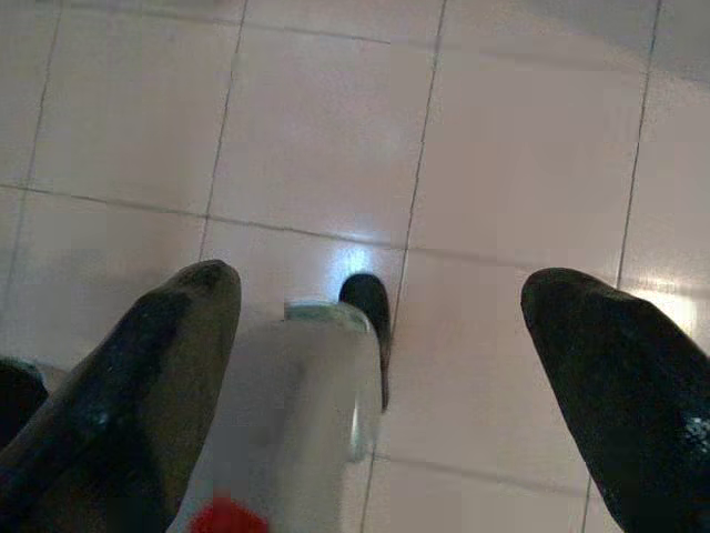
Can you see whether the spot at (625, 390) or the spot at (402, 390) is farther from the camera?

the spot at (402, 390)

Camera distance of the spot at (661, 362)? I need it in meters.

about 0.062m

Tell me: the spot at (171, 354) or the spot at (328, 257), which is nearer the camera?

the spot at (171, 354)

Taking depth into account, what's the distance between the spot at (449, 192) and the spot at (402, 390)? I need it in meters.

about 0.286m

